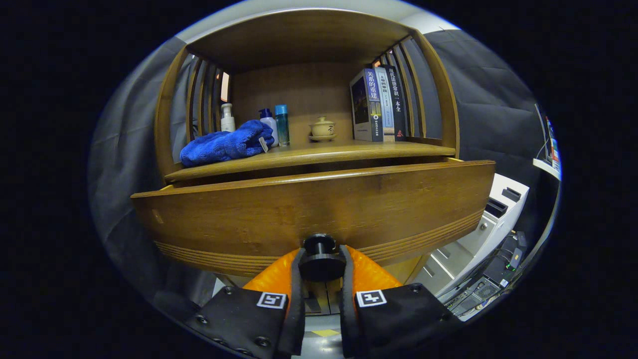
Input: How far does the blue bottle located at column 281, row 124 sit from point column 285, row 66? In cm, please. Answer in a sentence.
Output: The blue bottle located at column 281, row 124 lies at a distance from point column 285, row 66 of about 30.9 centimetres.
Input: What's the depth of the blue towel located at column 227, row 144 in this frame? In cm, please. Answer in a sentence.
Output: The blue towel located at column 227, row 144 lies at roughly 24.0 centimetres from the camera.
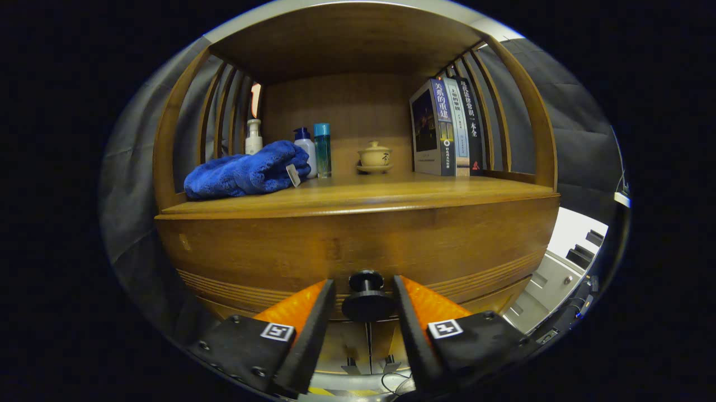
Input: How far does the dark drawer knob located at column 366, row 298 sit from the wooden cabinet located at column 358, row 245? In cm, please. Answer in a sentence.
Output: The dark drawer knob located at column 366, row 298 lies at a distance from the wooden cabinet located at column 358, row 245 of about 4.8 centimetres.
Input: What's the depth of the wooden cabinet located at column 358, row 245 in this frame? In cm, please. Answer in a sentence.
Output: The wooden cabinet located at column 358, row 245 lies at roughly 14.0 centimetres from the camera.
